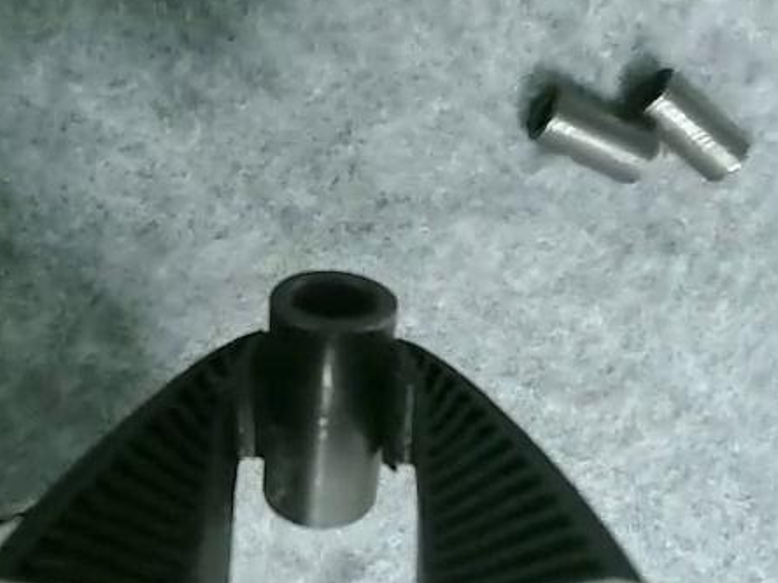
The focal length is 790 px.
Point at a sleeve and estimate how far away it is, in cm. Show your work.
Position in the image: (328, 396)
Edge pixels: (325, 272), (325, 527)
Size in pixels = 527 − 272 = 255 px
Physical size ≈ 3.9 cm
Distance from the camera = focal length × physical size ÷ size in pixels = 790 × 3.9 ÷ 255 = 12.1 cm
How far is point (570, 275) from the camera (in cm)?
23.4
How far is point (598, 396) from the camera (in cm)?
23.8
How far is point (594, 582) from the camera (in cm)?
7.8
